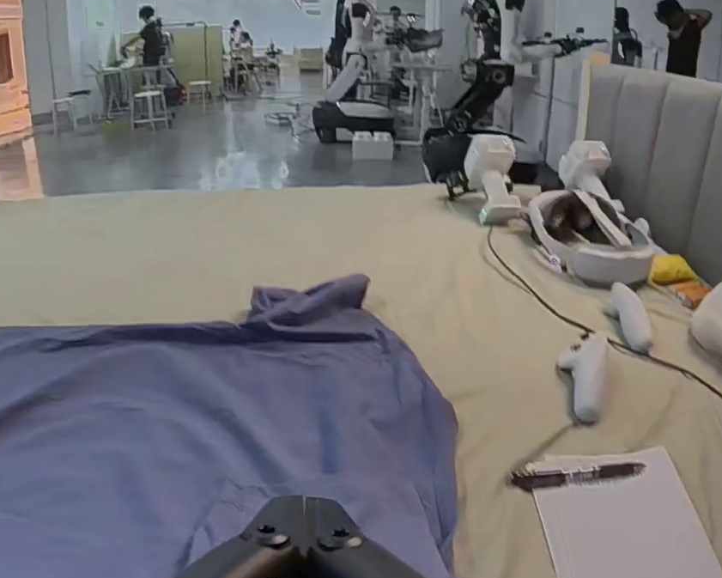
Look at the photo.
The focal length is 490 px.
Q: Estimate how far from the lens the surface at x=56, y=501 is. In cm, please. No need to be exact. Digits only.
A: 33
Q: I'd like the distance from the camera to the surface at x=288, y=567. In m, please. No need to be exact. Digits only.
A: 0.08
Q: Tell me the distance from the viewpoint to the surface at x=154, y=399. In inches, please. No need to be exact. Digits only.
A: 18
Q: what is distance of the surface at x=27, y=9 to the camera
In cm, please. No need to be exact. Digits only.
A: 512
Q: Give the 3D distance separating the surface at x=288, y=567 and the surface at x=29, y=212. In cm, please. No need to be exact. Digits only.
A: 127
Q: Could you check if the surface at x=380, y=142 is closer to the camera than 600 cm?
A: yes
